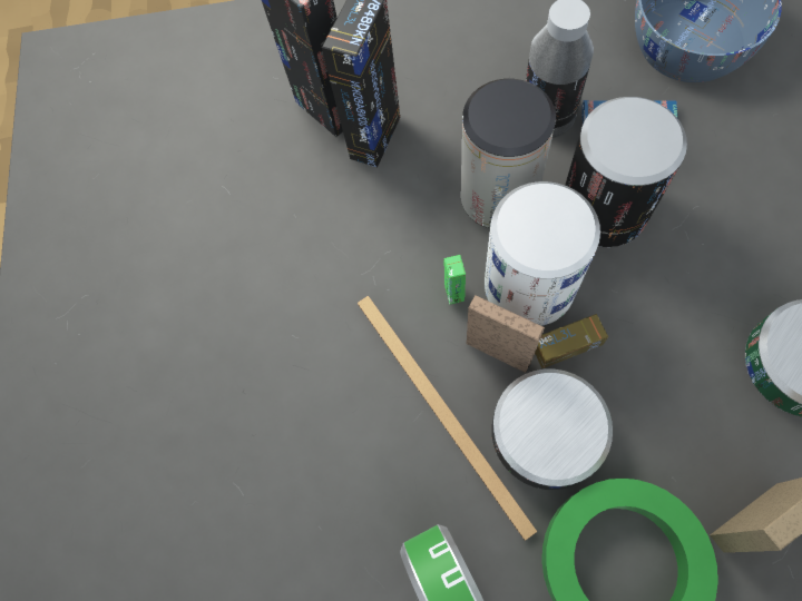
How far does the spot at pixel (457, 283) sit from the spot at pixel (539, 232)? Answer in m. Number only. 0.087
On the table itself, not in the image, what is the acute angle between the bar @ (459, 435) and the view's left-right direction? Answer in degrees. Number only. 56
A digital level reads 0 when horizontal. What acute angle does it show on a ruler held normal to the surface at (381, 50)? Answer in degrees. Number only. 0
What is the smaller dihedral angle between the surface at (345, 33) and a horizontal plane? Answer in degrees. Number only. 0
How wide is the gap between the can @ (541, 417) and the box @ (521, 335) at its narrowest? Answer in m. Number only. 0.007
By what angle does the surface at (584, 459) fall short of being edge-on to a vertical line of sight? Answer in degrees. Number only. 90
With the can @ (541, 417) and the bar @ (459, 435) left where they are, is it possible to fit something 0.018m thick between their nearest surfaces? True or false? false
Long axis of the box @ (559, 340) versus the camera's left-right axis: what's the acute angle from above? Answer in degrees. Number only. 21
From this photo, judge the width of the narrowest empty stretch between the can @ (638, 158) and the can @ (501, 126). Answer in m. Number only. 0.019
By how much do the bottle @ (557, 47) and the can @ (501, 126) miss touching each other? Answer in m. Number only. 0.039
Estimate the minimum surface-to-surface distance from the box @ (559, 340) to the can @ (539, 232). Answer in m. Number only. 0.011
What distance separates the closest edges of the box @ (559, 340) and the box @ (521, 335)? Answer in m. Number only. 0.005
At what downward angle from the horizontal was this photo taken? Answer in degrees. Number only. 69
